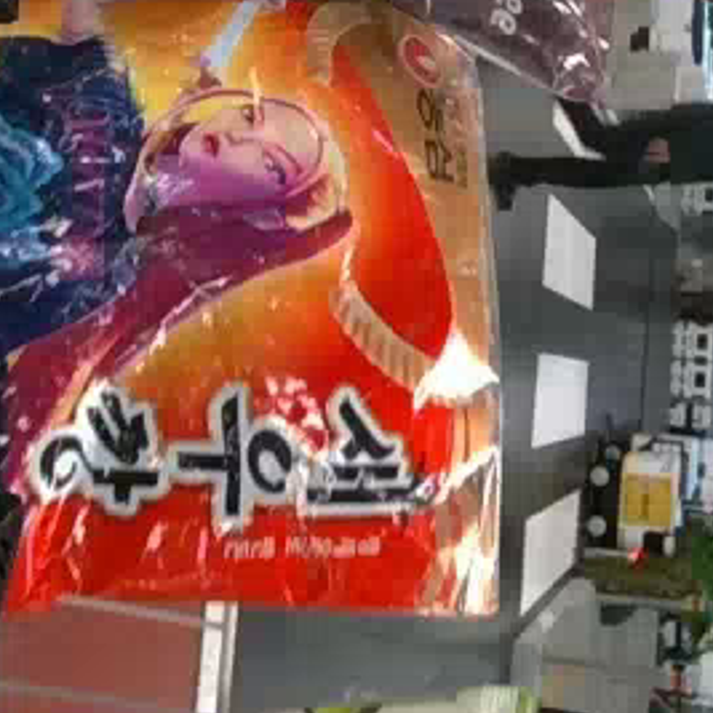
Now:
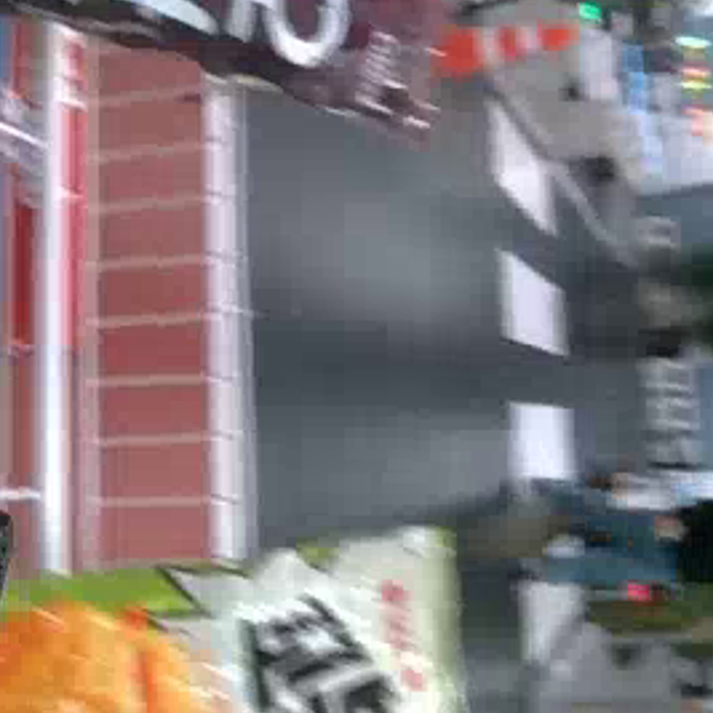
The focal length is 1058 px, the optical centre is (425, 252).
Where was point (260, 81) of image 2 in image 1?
out of view
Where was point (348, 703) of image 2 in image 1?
out of view
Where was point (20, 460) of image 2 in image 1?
out of view
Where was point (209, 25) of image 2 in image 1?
out of view
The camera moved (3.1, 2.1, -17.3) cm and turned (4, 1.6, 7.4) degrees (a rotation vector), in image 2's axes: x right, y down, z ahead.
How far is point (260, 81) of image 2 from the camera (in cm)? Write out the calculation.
Match in image 1: out of view, so can't triangulate
Depth ~ 44.7 cm
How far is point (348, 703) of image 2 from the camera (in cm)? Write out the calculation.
Match in image 1: out of view, so can't triangulate
Depth ~ 39.8 cm
